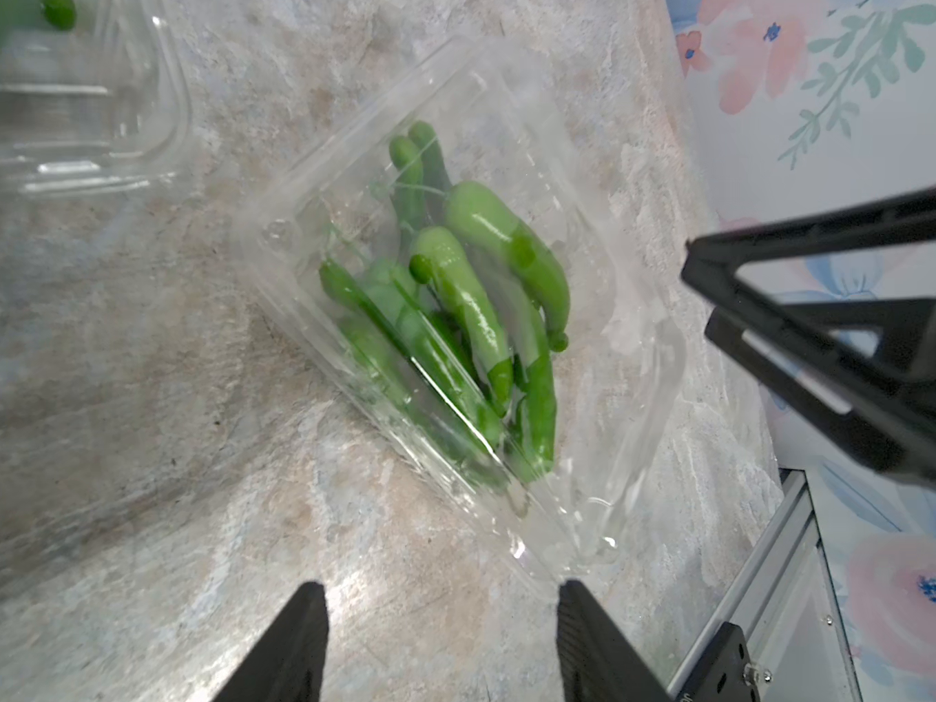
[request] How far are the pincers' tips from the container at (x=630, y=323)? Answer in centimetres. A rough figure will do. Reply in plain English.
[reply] Right now, the container at (x=630, y=323) is 26 cm from the gripper tips.
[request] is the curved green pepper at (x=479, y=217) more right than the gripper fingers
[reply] yes
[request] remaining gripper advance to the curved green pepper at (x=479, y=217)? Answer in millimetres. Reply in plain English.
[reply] The approach-axis offset between the TCP and the curved green pepper at (x=479, y=217) is 124 mm.
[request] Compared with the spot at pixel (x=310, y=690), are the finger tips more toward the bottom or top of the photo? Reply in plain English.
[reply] The finger tips are nearer the top of the photo than the spot at pixel (x=310, y=690).
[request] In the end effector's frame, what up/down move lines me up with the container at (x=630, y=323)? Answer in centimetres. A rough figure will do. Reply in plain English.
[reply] For the arm to point straight at the container at (x=630, y=323), its up/down shift in the tool frame is 5 cm down.
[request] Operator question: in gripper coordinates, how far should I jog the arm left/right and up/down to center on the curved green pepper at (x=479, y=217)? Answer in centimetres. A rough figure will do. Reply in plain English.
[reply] The in-plane displacement from the gripper axis to the curved green pepper at (x=479, y=217) amounts to 1 cm right and 4 cm up.
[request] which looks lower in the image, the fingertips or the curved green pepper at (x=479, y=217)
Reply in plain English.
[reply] The fingertips are lower in the image.
